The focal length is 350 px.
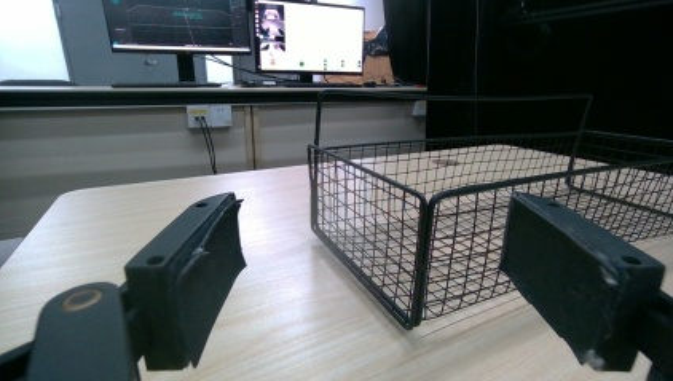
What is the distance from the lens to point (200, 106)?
3.206 ft

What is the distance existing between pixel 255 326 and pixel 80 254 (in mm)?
185

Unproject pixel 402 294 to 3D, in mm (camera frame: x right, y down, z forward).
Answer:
(44, 69, 230)

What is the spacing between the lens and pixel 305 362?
0.179 m

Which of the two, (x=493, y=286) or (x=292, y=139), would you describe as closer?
(x=493, y=286)

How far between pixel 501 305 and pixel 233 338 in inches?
6.56

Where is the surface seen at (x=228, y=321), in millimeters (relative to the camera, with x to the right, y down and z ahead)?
(-65, 79, 208)

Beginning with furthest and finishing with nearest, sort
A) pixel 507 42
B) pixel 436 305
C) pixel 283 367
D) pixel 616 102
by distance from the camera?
pixel 507 42 → pixel 616 102 → pixel 436 305 → pixel 283 367

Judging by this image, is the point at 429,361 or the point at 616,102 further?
the point at 616,102

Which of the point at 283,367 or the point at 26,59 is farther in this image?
the point at 26,59

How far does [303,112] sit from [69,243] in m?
0.889

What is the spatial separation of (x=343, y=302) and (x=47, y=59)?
159.6 centimetres

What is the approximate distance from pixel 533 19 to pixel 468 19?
9.44 inches

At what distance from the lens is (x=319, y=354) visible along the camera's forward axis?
0.602 ft

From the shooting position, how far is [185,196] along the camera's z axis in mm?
418

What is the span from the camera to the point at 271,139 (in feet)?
3.631

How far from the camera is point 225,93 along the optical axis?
3.140 feet

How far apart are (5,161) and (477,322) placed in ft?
3.649

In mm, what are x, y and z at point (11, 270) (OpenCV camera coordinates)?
(-246, 61, 261)

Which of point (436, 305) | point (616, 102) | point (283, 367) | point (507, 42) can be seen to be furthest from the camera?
point (507, 42)

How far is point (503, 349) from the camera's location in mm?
186

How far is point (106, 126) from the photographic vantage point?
91.2 cm

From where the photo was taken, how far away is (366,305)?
0.223 metres
